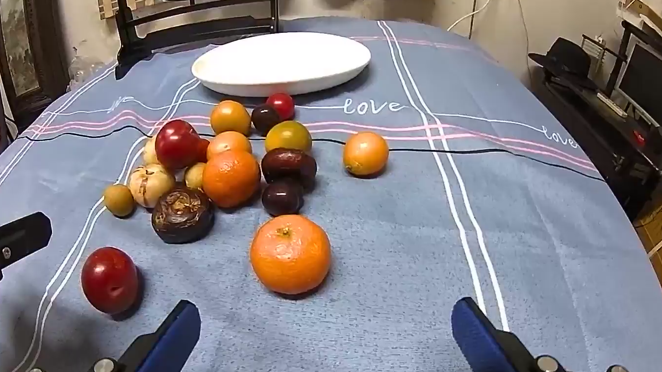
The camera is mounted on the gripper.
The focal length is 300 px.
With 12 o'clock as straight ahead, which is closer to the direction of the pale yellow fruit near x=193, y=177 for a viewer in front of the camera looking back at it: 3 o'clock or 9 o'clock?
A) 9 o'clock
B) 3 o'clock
B)
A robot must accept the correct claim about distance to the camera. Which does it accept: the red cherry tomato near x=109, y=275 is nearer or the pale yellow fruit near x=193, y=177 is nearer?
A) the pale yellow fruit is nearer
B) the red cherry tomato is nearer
B)
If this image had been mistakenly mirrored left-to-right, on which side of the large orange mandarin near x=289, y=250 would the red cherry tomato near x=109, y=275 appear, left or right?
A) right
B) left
A)
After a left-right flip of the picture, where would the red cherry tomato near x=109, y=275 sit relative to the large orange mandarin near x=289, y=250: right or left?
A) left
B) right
B)
